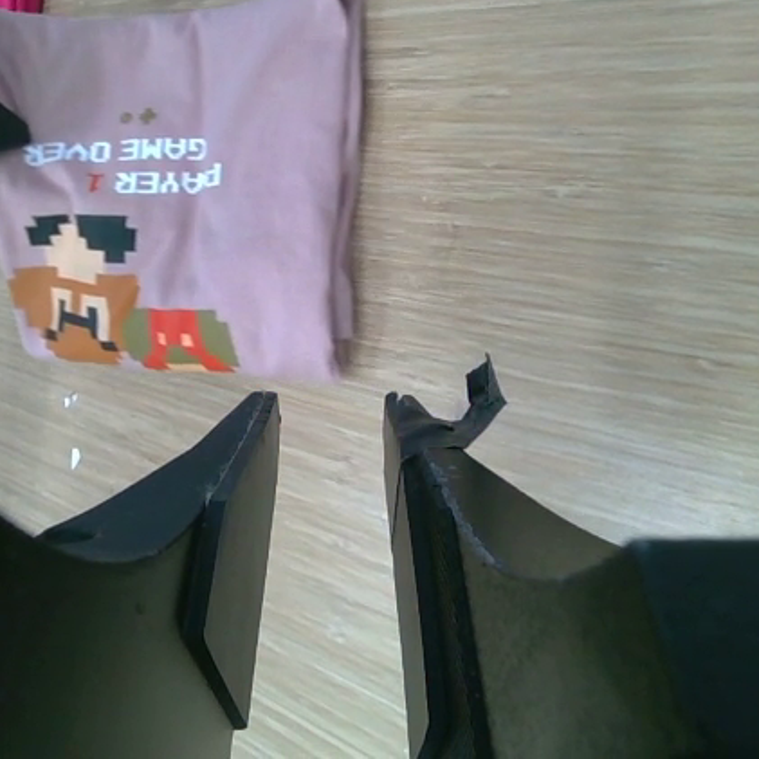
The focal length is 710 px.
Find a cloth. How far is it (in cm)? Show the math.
Position in the image: (177, 204)
Edges: (170, 15), (170, 368)
Size in the image = 368 - 15 = 353 px
True size: about 22.0 cm
Distance from the camera = focal length * true size / size in the image = 710 * 22.0 / 353 = 44.2 cm
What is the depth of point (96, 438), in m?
0.50
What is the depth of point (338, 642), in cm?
38.3
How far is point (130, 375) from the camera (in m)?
0.48
